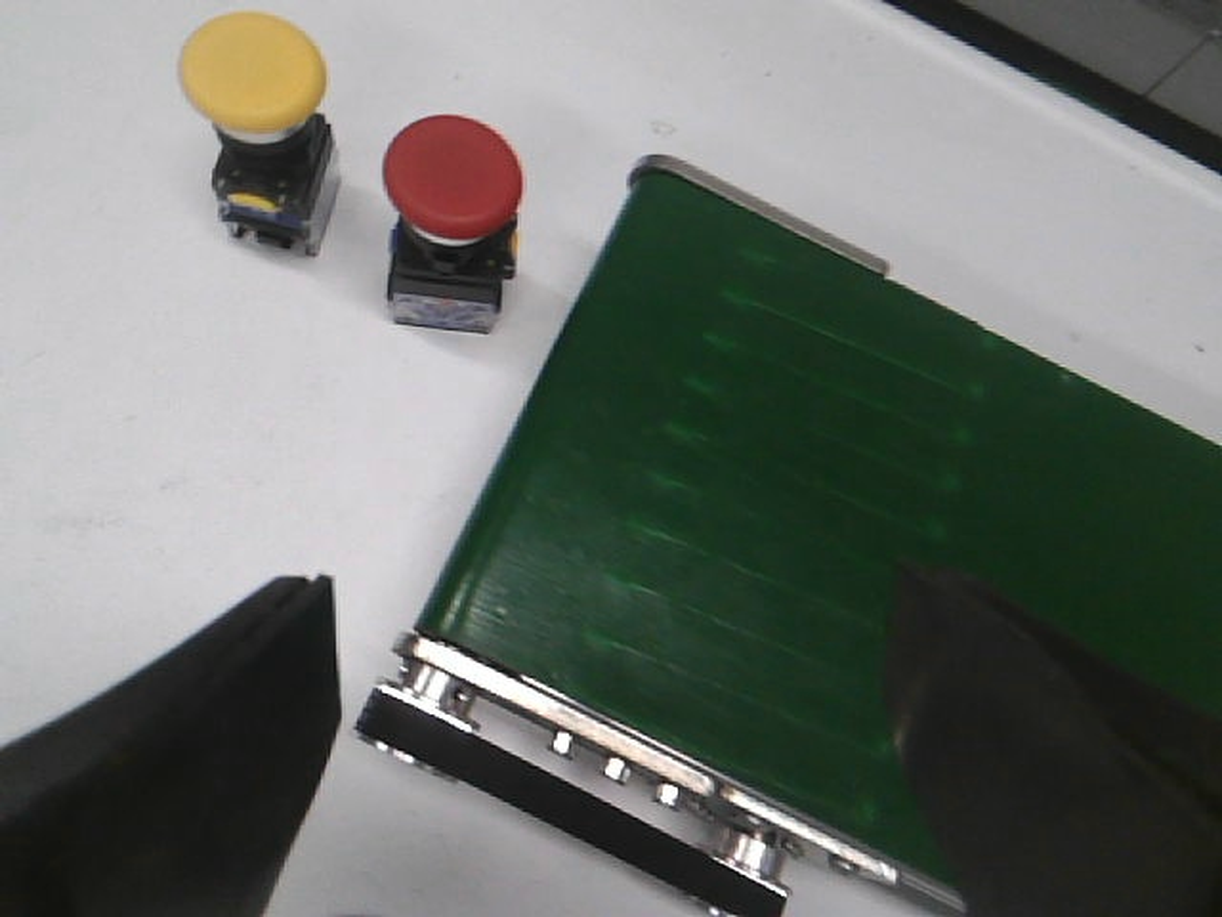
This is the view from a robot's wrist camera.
width of the red button at [451, 172], in m? Reply in plain English. The span of the red button at [451, 172] from edge to edge is 0.039 m.
